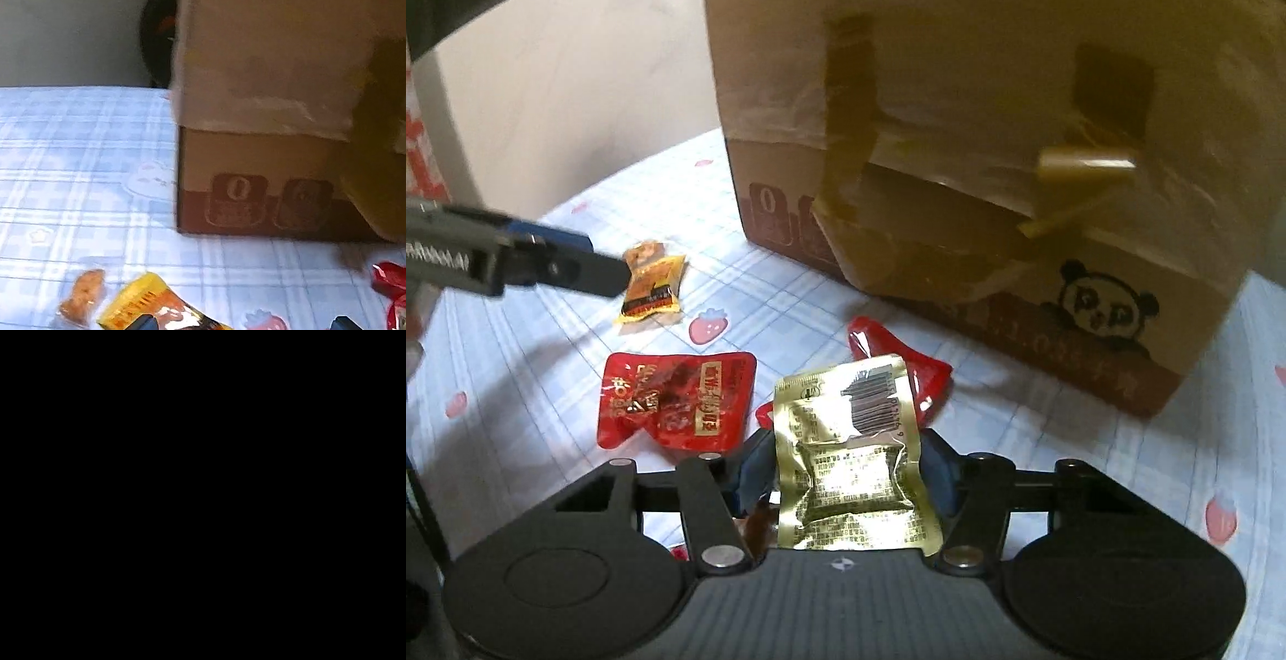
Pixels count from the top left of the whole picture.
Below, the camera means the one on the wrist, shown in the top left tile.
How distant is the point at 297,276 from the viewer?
248 mm

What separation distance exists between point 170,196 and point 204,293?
0.314 feet

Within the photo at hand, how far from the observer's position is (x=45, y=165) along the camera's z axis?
332mm

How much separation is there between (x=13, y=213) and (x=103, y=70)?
1.21 m

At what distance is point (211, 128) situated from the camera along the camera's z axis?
224 mm

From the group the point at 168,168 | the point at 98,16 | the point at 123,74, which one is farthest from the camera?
the point at 123,74

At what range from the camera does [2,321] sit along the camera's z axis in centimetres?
20.0

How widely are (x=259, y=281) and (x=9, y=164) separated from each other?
9.49 inches

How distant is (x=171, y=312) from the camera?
0.20 m

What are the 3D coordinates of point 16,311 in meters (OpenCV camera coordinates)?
(-0.113, 0.081, 0.207)

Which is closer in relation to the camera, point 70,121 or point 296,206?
point 296,206

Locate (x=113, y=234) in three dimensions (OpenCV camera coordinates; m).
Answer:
(-0.062, 0.046, 0.267)

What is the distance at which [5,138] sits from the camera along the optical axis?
1.197ft

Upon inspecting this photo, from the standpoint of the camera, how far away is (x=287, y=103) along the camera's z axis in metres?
0.21

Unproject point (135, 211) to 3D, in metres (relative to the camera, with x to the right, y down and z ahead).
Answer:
(-0.049, 0.033, 0.289)

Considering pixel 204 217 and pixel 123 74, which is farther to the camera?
pixel 123 74

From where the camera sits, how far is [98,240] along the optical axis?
0.861 ft

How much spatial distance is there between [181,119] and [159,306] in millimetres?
103

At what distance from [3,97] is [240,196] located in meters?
0.35

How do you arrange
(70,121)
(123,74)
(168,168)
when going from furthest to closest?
1. (123,74)
2. (70,121)
3. (168,168)

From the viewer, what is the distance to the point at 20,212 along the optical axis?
280mm

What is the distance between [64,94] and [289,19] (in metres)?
0.34
